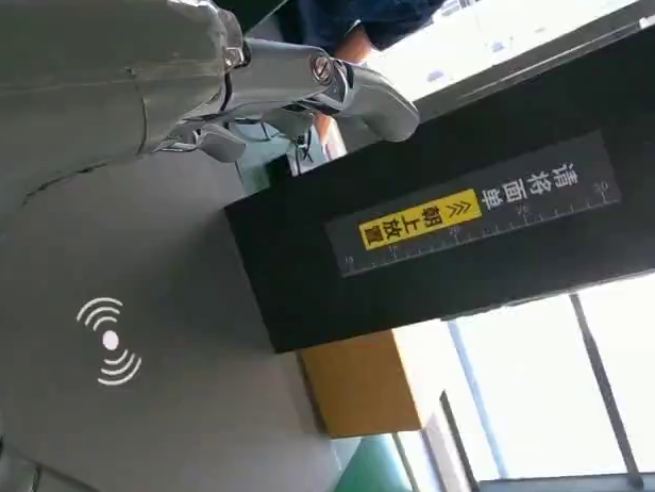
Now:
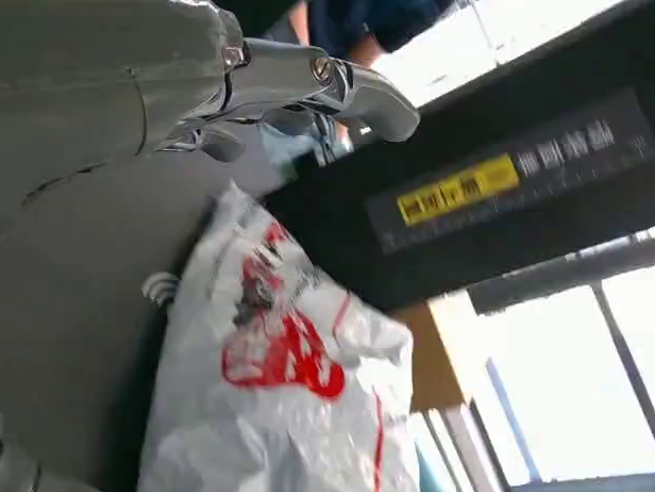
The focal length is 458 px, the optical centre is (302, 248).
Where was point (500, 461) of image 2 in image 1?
[469, 460]
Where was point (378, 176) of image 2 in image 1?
[340, 197]
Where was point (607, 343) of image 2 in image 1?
[580, 353]
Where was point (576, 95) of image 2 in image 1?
[543, 131]
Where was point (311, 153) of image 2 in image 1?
[284, 161]
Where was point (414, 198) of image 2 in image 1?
[375, 223]
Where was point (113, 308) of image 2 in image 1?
[38, 338]
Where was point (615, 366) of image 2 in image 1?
[586, 373]
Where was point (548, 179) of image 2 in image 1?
[509, 215]
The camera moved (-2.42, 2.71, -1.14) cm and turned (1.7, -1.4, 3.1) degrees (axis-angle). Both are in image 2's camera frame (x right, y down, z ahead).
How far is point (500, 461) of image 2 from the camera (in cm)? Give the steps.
Same point in image 1: (469, 460)
Lens distortion: small
Without the rotation = (469, 460) rotated by (-1.7, 1.4, -3.1) degrees = (496, 469)
Parallax in y = 469 − 461 = 8 px, too small to triangulate
Depth by eye ≈ 236.2 cm
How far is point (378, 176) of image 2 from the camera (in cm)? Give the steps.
Same point in image 1: (340, 197)
Lens distortion: small
Without the rotation = (340, 197) rotated by (-1.7, 1.4, -3.1) degrees = (349, 208)
Parallax in y = 208 − 176 = 32 px
Pixels from centre = 208 − 248 = -40 px
Depth = (focal length × move down − pixels from centre × move ahead) / parallax = (458 × 2.71 − (-40) × (-1.14)) / 32 = (1241.18 − 45.6) / 32 = 1195.58 / 32 = 37.4 cm
